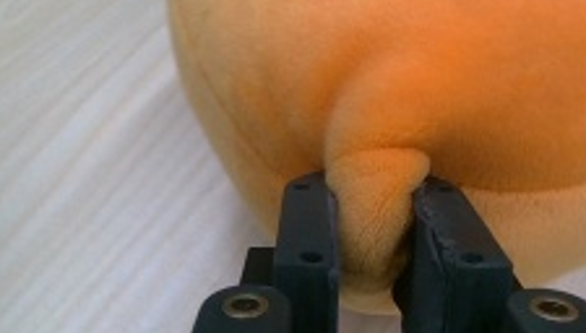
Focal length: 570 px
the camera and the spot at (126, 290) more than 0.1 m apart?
yes
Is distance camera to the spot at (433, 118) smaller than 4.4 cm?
no
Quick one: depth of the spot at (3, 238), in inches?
7.4 in
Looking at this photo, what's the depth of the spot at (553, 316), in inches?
2.7 in
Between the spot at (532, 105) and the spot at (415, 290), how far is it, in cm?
5.3 cm
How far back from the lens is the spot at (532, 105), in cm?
11.9 cm
